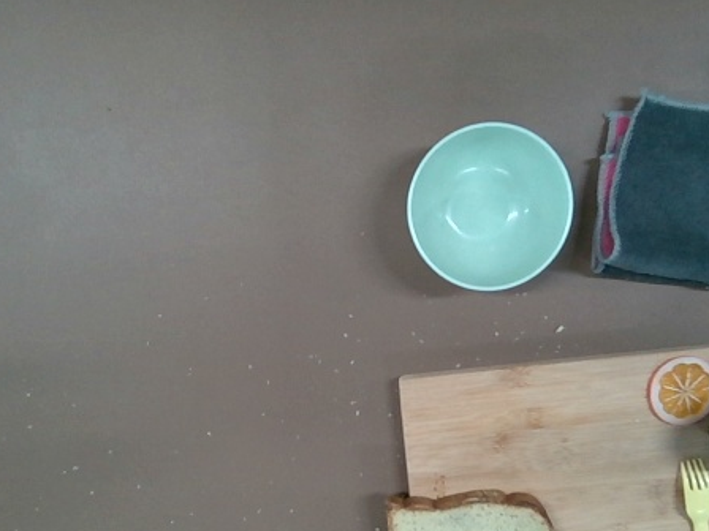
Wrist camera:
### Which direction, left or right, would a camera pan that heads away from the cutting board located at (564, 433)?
Left

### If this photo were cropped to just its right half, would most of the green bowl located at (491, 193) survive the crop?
Yes

